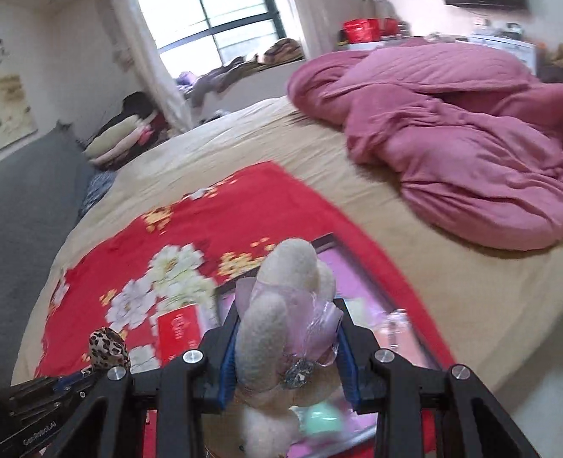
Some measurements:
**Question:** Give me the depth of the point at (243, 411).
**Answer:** The camera is 9 cm from the point at (243, 411).

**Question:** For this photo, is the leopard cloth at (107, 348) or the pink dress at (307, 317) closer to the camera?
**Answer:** the pink dress

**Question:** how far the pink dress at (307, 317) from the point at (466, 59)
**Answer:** Best guess: 82 cm.

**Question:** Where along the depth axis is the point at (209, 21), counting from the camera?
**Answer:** Estimated at 258 cm.

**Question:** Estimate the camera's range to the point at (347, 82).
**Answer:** That's 80 cm.

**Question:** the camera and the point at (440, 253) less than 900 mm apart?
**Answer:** Yes.

